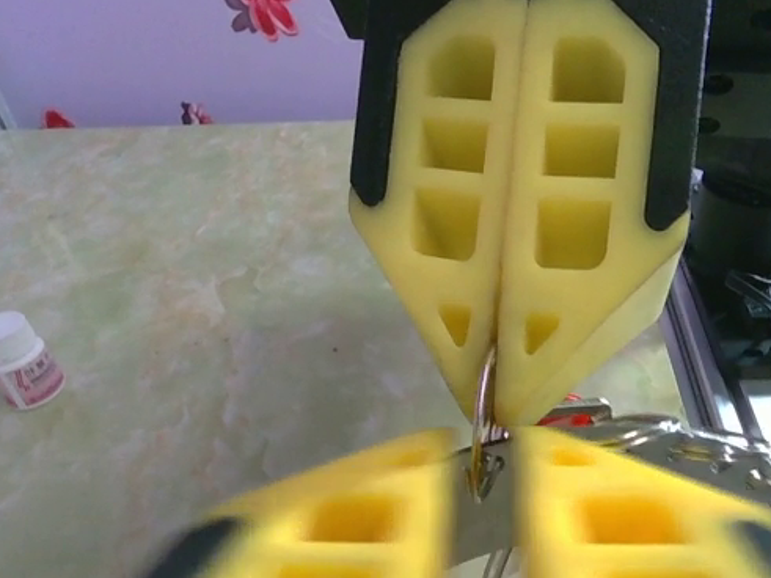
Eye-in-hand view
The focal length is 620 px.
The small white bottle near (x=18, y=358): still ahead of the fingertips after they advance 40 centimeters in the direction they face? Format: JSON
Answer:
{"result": false}
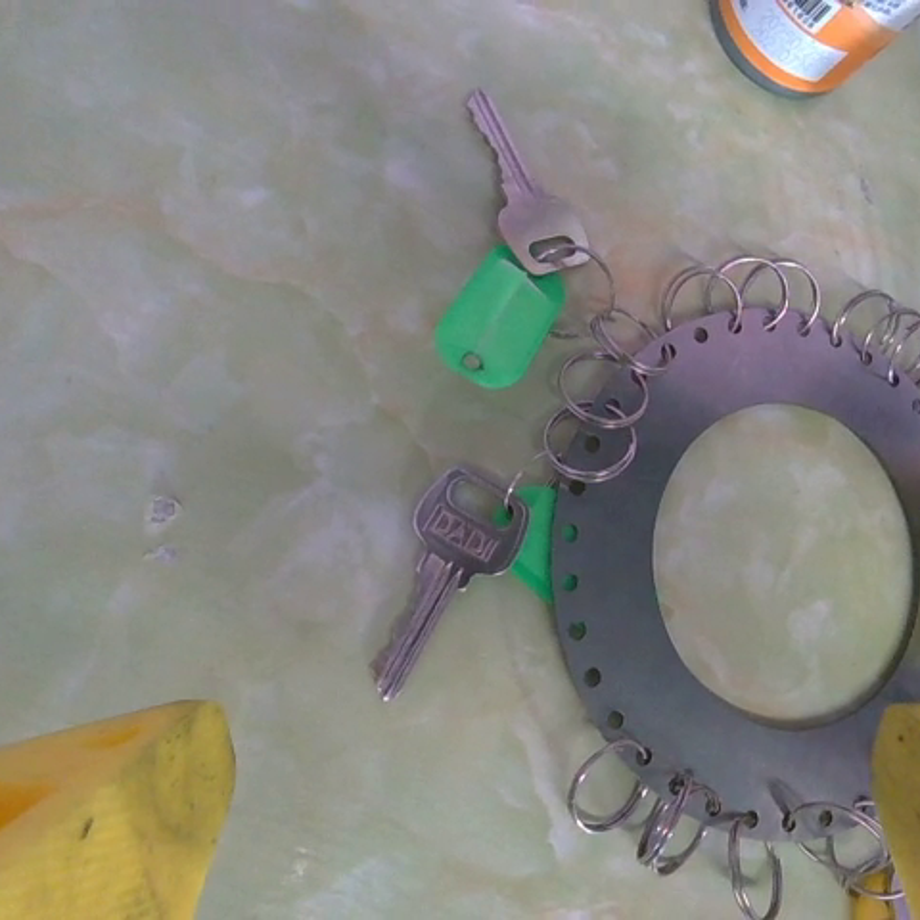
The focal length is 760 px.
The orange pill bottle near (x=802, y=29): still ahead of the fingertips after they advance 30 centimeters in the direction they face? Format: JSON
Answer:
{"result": false}
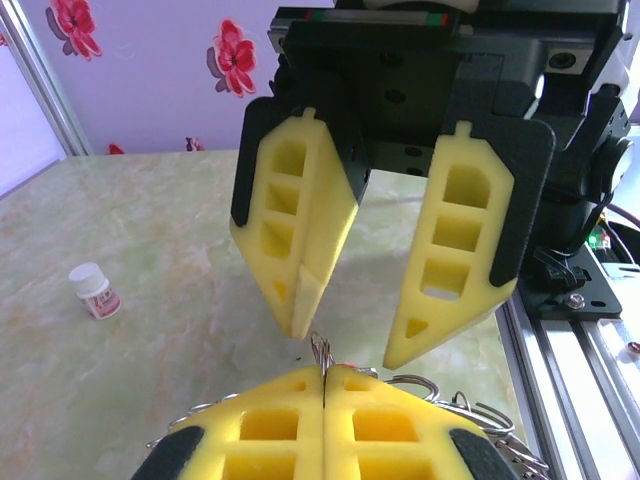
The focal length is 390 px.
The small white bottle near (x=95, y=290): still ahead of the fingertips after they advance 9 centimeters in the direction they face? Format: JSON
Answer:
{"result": true}
